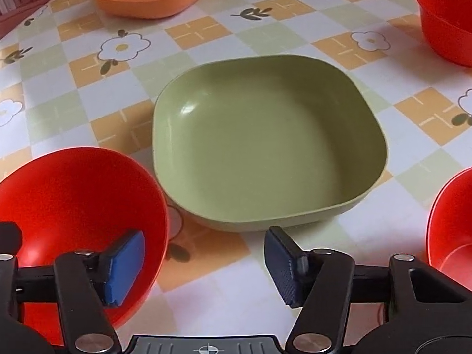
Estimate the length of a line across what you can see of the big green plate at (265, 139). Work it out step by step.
True size ≈ 15.0 cm
Edge pixels: (152, 157), (380, 127)
Size in pixels = √((380 − 152)² + (157 − 127)²) = 230 px
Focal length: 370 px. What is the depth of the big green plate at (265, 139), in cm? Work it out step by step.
Distance = focal length × true size / size in pixels = 370 × 15.0 / 230 = 24.1 cm
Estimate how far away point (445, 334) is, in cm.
5.1
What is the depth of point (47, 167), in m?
0.195
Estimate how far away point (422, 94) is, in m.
0.285
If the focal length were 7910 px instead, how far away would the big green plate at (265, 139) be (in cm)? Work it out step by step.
Distance = focal length × true size / size in pixels = 7910 × 15.0 / 230 = 515.9 cm
